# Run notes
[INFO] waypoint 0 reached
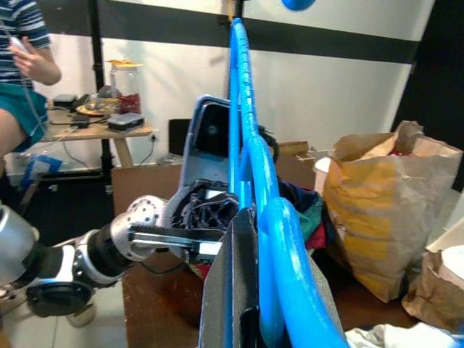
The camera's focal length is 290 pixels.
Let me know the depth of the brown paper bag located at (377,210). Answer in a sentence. The camera is 45.2 cm from the brown paper bag located at (377,210).
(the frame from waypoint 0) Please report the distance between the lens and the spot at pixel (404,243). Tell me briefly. Close to 45.5 cm.
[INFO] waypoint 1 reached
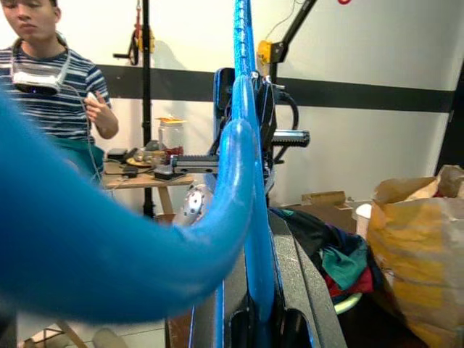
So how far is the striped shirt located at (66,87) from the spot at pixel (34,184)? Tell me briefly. Looks like 133.6 cm.
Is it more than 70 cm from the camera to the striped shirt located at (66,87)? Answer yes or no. Yes.
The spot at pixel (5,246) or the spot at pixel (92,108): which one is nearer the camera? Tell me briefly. The spot at pixel (5,246).
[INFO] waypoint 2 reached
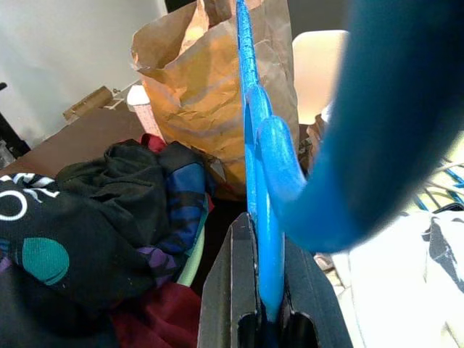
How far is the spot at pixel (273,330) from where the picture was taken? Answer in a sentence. That's 6.9 cm.
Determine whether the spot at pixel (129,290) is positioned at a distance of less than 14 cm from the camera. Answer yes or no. No.
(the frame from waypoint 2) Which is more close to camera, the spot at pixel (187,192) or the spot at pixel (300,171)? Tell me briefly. Looks like the spot at pixel (300,171).
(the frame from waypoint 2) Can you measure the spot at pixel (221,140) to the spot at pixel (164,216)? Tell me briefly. Roughly 9.8 cm.
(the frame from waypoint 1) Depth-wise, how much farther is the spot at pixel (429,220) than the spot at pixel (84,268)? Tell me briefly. Approximately 40.2 cm.
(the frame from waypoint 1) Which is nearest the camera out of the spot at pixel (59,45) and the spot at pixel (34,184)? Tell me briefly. The spot at pixel (34,184).
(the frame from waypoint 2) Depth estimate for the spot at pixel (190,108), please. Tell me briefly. About 29.4 cm.
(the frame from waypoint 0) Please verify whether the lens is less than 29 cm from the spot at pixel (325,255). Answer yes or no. No.
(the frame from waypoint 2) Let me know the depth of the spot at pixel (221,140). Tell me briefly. Maybe 31.2 cm.
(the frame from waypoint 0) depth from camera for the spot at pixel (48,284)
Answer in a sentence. The camera is 32.8 cm from the spot at pixel (48,284).
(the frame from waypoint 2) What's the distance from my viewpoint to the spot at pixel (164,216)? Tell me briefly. 29.4 cm, roughly.
